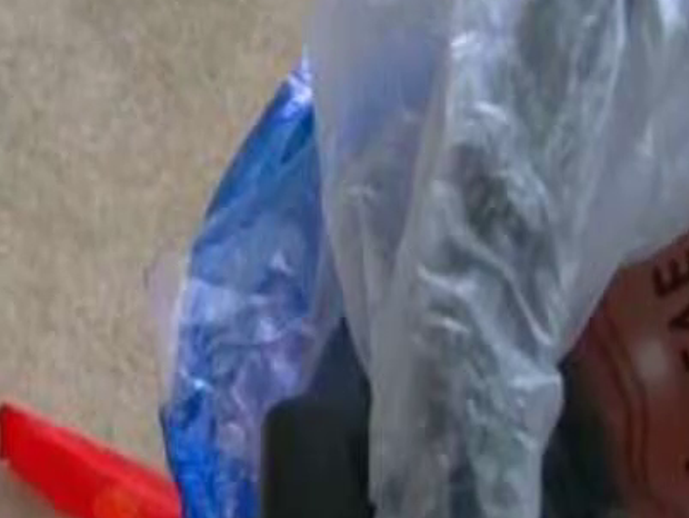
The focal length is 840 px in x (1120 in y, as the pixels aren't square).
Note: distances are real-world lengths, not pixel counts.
The distance of the spot at <290, 203> from the spot at <321, 415> is about 5 cm.
The spot at <168, 232> and the spot at <16, 115> are 10 cm apart.
How much farther the spot at <67, 265> is than the spot at <321, 415> from the camera: 36 cm.
The spot at <23, 62> and the spot at <362, 198> are 46 cm apart.
The z-distance from the camera to the spot at <290, 203> is 16 cm.
Looking through the camera, the spot at <23, 62> is about 53 cm away.
The distance from the camera to the spot at <362, 198> is 12 cm.
In this image, the depth of the spot at <168, 232> is roughly 53 cm.
